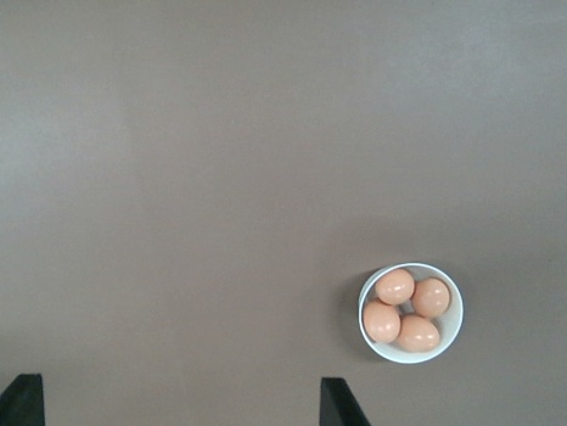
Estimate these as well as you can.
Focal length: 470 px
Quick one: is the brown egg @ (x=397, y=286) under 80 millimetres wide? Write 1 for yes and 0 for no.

1

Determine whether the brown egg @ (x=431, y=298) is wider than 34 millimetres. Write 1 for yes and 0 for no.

1

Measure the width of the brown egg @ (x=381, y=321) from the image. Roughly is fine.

About 40 millimetres, judging by the image.

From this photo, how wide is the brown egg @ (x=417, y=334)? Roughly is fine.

Close to 42 millimetres.

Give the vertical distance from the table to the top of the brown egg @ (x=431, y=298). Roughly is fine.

Its top is 46 millimetres up.

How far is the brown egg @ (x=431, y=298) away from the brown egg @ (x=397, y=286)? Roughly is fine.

It's about 43 millimetres.

